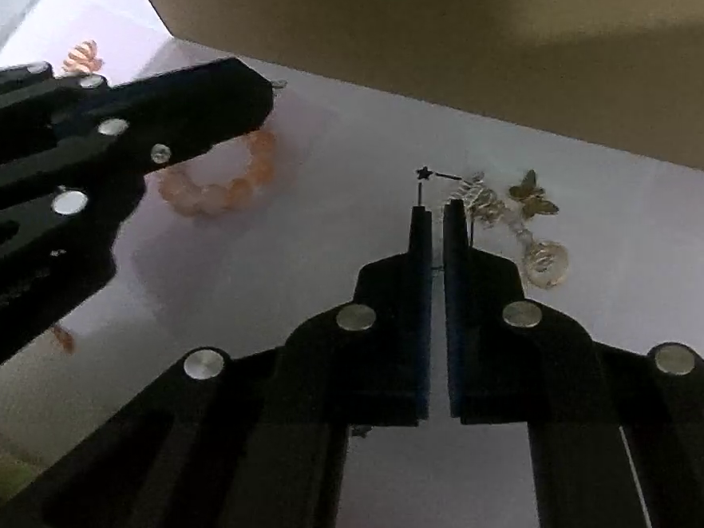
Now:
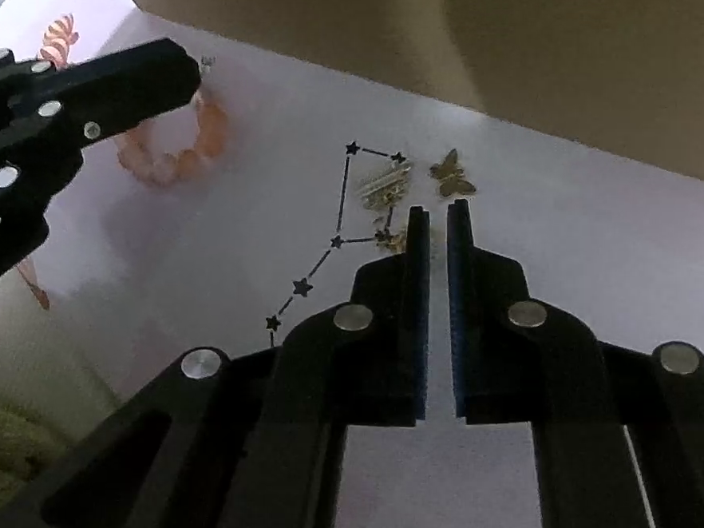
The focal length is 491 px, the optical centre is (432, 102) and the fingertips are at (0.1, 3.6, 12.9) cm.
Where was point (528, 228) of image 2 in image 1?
[612, 245]
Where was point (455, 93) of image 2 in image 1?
[527, 114]
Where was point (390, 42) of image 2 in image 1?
[449, 62]
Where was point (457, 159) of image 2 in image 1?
[536, 180]
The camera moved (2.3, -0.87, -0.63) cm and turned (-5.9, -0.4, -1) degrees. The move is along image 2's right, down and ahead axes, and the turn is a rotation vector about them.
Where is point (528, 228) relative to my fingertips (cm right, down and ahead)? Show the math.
Match in image 1: (612, 245)
Lens distortion: too large to triangulate
Depth by eye: about 13.6 cm
Right of the camera: about 2.8 cm
Down from the camera: about 3.6 cm
Offset = (right, down, depth) - fingertips = (2.8, 3.6, 13.6) - (0.1, 3.6, 12.9) = (2.7, 0.0, 0.7) cm
Between the fingers? maybe
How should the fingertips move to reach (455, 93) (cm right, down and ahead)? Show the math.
Match in image 1: (527, 114)
Lens distortion: small
With the camera's turn undone = (527, 114) rotated by (5.9, 0.4, 1) degrees = (531, 65)
Disparity in x = 531 - 455 = 76 px
Pixels from centre = 531 - 432 = 99 px
Depth = (focal length * move right - pixels from centre * move ahead) / disparity = (491 * 2.3 - 99 * (-0.63)) / 76 = (1129.3 - (-62.37)) / 76 = 1191.67 / 76 = 15.7 cm
Right of the camera = (x - centre x) * depth / focal length = (455 - 432) * 15.7 / 491 = 0.7 cm
Down from the camera = (y - centre y) * depth / focal length = (93 - 102) * 15.7 / 491 = -0.3 cm
Offset = (right, down, depth) - fingertips = (0.7, -0.3, 15.7) - (0.1, 3.6, 12.9) = (0.6, -3.9, 2.8) cm
Between the fingers? no
